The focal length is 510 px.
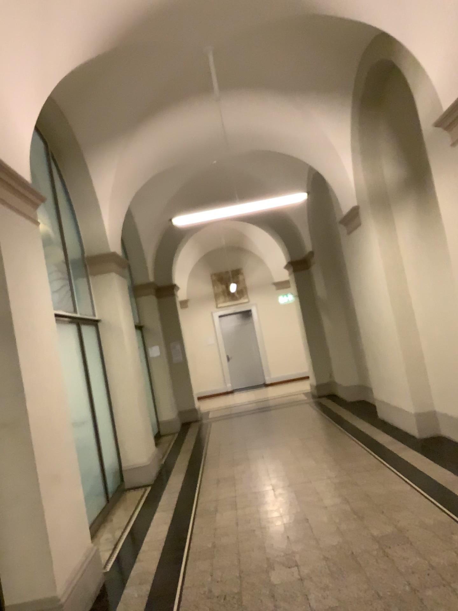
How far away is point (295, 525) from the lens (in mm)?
4156

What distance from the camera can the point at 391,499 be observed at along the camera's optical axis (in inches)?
170

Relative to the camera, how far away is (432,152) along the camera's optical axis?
448cm

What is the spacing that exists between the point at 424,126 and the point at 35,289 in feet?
11.4

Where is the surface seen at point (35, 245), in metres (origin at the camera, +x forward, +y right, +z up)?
(3.57, -1.34, 0.37)

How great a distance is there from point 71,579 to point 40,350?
1481mm

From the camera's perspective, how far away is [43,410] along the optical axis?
340 centimetres

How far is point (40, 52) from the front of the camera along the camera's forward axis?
382cm

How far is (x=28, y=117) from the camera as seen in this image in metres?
3.79

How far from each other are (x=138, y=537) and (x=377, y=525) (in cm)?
207

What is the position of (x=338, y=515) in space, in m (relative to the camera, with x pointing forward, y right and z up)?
(4.18, 0.91, -1.77)

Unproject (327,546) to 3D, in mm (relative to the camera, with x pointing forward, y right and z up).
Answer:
(3678, 711, -1779)

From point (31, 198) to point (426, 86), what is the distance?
129 inches

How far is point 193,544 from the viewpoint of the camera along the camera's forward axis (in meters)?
4.17

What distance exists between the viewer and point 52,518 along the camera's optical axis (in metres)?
3.19

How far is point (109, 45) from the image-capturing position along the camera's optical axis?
496 cm
